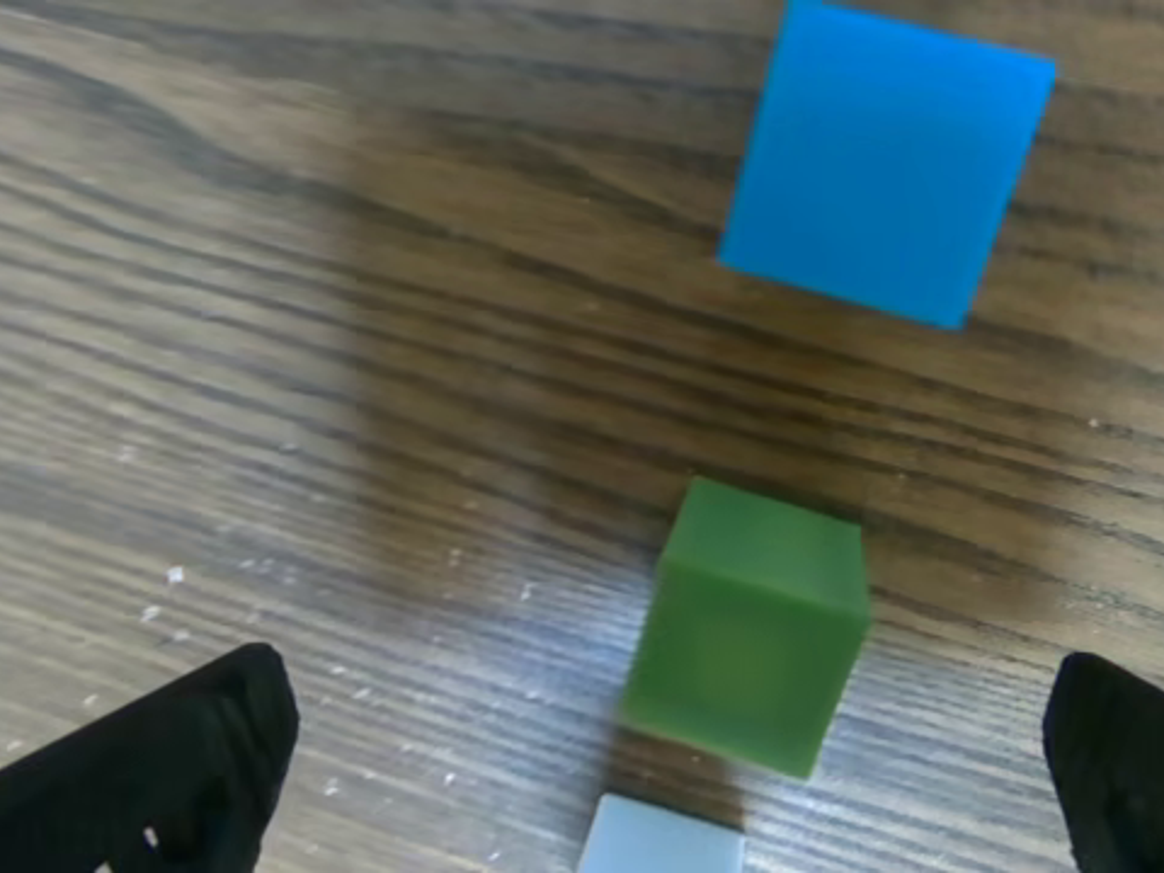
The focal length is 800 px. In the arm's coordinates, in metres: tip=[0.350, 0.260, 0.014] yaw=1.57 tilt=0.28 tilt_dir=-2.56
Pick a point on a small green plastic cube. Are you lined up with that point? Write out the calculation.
Small green plastic cube: pixel (760, 607)
Spot straight below the gripper: (665, 688)
Offset right in the image ≈ 0.011 m
Offset up in the image ≈ 0.013 m
Image right, in the arm's axes = (cos(yaw), sin(yaw)) = (cos(1.57), sin(1.57)) = (0.001, 1.000)
Image up, in the arm's axes = (-sin(yaw), cos(yaw)) = (-1.000, 0.001)
Move = offset right × image right + offset up × image up = 0.011 × (0.001, 1.000) + 0.013 × (-1.000, 0.001) = (-0.013, 0.011) m
New position = tip + move = (0.350, 0.260) + (-0.013, 0.011) = (0.337, 0.271) m
Length of the move = √((-0.013)² + 0.011²) = 0.017 m
Lined up (within 0.02 m)? 0.017 < 0.02, so yes
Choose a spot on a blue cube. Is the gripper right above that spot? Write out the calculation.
Blue cube: pixel (900, 107)
Spot straight below the gripper: (665, 688)
Offset right in the image ≈ 0.022 m
Offset up in the image ≈ 0.067 m
Image right, in the arm's axes = (cos(yaw), sin(yaw)) = (cos(1.57), sin(1.57)) = (0.001, 1.000)
Image up, in the arm's axes = (-sin(yaw), cos(yaw)) = (-1.000, 0.001)
Move = offset right × image right + offset up × image up = 0.022 × (0.001, 1.000) + 0.067 × (-1.000, 0.001) = (-0.067, 0.022) m
New position = tip + move = (0.350, 0.260) + (-0.067, 0.022) = (0.283, 0.282) m
Length of the move = √((-0.067)² + 0.022²) = 0.071 m
Lined up (within 0.02 m)? 0.071 ≥ 0.02, so no
